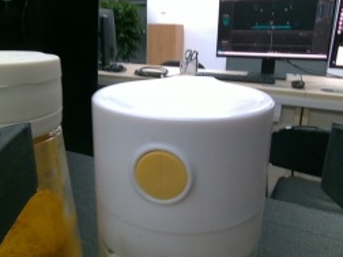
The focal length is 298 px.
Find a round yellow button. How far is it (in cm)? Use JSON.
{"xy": [181, 173], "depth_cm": 8.8}
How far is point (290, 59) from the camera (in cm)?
162.9
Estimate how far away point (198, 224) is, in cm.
9.2
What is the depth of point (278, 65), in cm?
174.4
